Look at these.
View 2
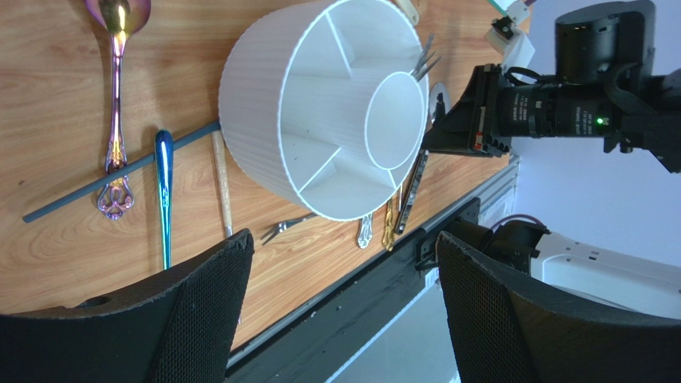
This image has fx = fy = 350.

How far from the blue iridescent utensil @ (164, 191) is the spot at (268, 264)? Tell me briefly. Around 13.3 cm.
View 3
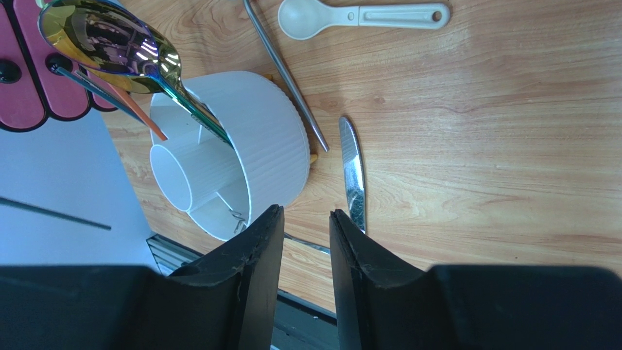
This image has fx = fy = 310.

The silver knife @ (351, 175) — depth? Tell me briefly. Somewhere near 28.7 cm.
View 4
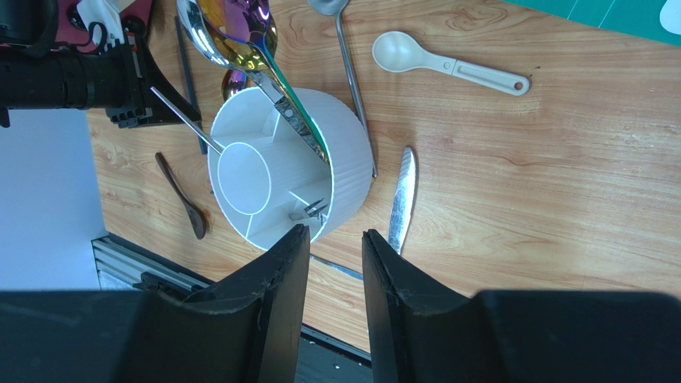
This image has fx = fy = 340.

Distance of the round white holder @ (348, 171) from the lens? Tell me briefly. 28.5 cm or so.
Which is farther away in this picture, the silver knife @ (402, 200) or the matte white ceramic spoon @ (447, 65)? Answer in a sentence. The more distant is the silver knife.
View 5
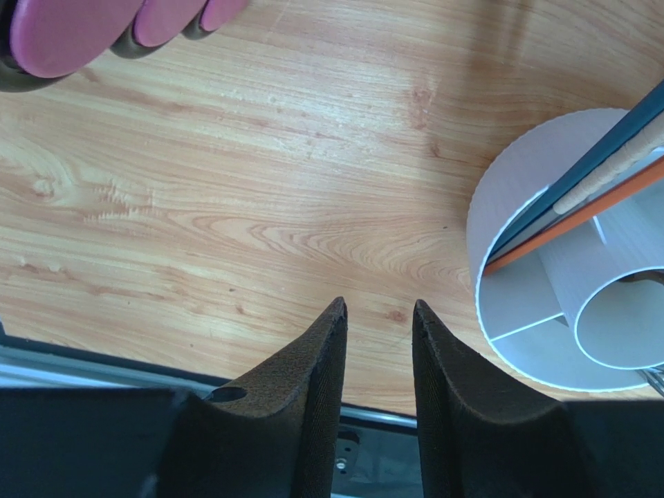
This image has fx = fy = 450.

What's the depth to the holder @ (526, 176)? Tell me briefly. Depth: 21.0 cm.
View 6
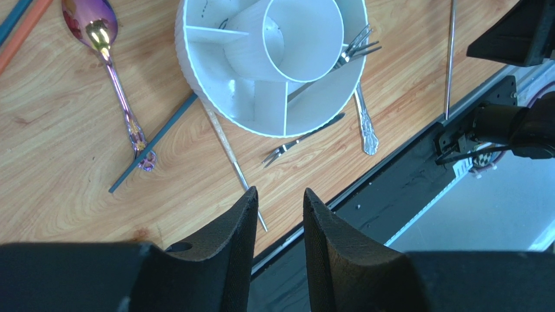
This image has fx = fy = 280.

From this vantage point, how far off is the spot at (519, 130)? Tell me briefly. Around 38.8 cm.
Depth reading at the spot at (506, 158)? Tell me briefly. 55.4 cm or so.
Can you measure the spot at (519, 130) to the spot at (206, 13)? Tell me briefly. Straight line: 43.1 cm.
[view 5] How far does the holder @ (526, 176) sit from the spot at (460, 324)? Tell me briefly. Around 17.8 cm, point to point.
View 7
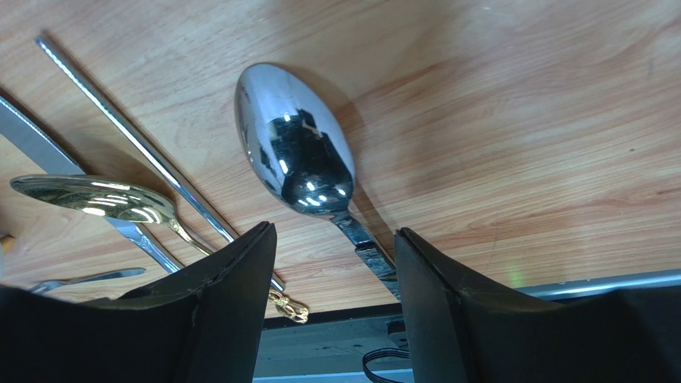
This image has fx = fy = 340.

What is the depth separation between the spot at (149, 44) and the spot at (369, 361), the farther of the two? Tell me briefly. Looks like 21.3 cm.
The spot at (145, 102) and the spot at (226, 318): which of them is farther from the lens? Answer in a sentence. The spot at (145, 102) is further.
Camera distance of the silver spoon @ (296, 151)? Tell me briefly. Roughly 12.3 cm from the viewpoint.
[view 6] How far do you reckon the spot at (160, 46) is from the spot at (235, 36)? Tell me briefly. Best guess: 9.6 cm.
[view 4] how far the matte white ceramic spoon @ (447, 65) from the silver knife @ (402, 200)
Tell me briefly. Looks like 13.0 cm.
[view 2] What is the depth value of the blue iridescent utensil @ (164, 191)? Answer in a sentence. It's roughly 23.2 cm from the lens.
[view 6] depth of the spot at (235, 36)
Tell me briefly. Depth: 20.1 cm.
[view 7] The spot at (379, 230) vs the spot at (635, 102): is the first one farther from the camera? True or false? True
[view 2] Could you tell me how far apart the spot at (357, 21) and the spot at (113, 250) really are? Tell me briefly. approx 22.9 cm
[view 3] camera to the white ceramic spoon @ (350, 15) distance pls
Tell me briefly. Maybe 22.1 cm.
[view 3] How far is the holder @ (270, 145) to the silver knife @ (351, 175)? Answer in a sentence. That's roughly 8.6 cm.
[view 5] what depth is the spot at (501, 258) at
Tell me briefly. Looks like 23.7 cm.
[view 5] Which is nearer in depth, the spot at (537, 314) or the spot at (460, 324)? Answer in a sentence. The spot at (537, 314) is nearer.
